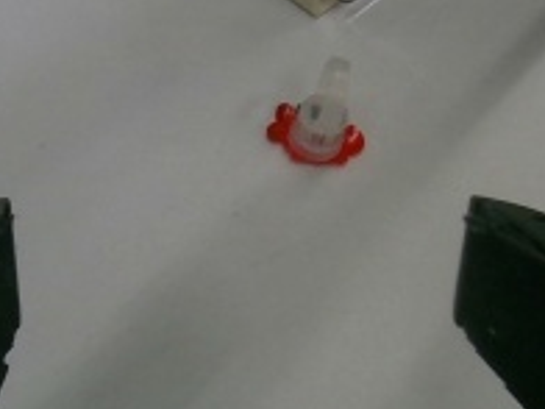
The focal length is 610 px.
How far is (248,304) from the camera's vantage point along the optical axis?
6.33 inches

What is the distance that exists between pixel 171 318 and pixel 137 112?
0.068 metres

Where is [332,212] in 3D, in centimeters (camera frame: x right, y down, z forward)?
(1.6, 0.2, 18.0)

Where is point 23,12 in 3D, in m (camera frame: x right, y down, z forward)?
(-0.086, -0.067, 0.197)

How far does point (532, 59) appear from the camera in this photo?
226 millimetres

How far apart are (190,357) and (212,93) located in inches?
3.38

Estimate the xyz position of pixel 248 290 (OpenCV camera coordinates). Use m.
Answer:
(-0.007, 0.023, 0.163)

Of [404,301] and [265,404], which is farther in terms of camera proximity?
[404,301]

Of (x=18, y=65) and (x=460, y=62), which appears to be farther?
(x=460, y=62)

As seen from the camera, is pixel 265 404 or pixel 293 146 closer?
pixel 265 404

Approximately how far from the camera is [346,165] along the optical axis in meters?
0.189

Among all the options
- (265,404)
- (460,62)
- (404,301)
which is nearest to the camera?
(265,404)

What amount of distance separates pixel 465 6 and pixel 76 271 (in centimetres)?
17.1

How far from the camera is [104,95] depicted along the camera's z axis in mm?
186

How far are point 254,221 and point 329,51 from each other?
0.239 ft

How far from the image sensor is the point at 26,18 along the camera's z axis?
19.6 centimetres

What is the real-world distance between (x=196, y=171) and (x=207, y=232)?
20 mm

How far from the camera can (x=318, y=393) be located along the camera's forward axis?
15.3cm

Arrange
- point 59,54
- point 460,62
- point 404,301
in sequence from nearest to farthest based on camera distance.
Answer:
point 404,301 → point 59,54 → point 460,62

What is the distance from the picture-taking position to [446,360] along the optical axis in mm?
164

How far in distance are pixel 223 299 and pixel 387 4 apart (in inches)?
5.17

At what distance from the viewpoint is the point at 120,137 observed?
0.588 feet

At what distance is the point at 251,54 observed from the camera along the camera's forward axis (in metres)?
0.205
